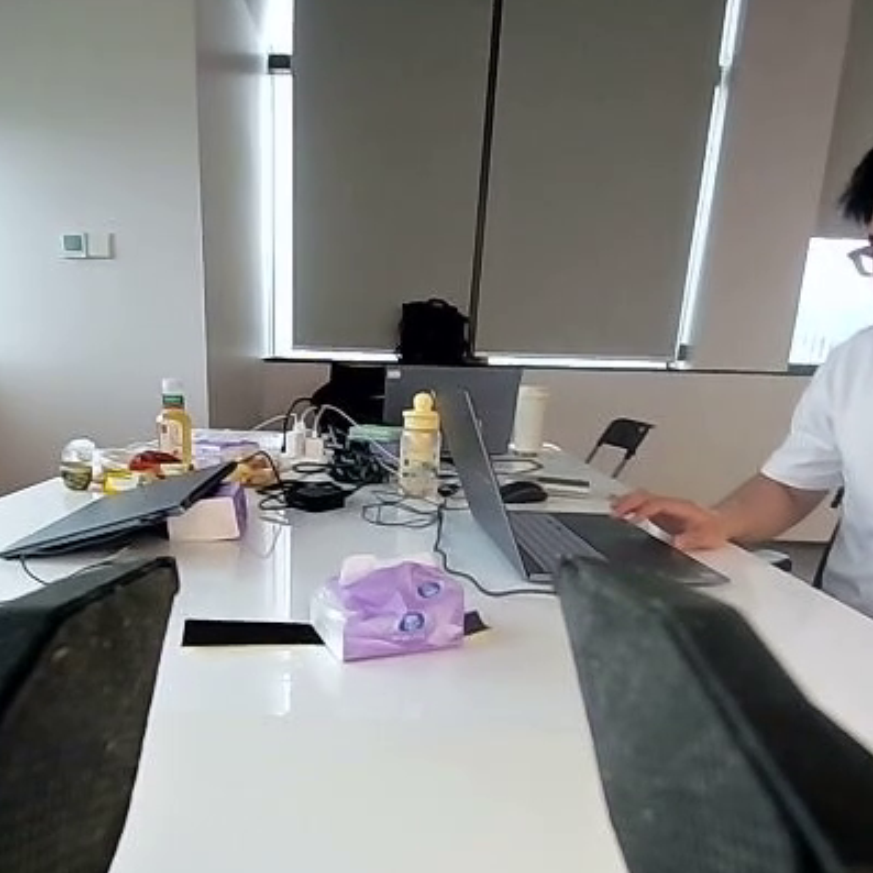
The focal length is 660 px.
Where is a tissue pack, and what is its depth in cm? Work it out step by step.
Position in the image: (381, 610)
Endpoints: (310, 614), (463, 597)
Apparent size = √((463 − 310)² + (614 − 597)²) = 154 px
Actual size ≈ 14.1 cm
Depth = focal length × actual size / apparent size = 660 × 14.1 / 154 = 60.4 cm
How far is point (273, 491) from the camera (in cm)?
117.8
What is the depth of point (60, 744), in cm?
7.0
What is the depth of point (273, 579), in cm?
76.2
